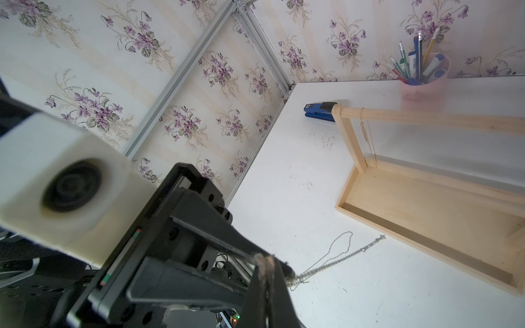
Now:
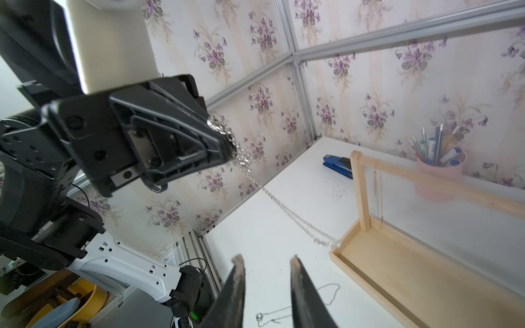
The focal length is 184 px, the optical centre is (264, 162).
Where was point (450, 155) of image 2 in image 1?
[433, 65]
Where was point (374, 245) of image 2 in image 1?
[375, 183]
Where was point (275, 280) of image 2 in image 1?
[293, 246]
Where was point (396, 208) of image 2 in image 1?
[387, 139]
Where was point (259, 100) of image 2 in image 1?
[216, 71]
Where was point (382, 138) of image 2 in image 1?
[358, 65]
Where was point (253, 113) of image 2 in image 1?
[216, 89]
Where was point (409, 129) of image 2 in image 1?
[385, 47]
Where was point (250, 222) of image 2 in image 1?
[253, 201]
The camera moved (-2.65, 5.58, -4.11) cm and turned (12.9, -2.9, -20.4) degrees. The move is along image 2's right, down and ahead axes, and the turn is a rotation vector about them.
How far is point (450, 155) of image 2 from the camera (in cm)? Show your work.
Match in image 1: (433, 65)
Lens distortion: small, but non-square pixels can throw off triangulation
Depth by eye ~ 46.6 cm
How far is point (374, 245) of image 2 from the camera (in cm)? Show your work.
Match in image 1: (375, 183)
Lens distortion: small, but non-square pixels can throw off triangulation
Depth by eye ~ 47.4 cm
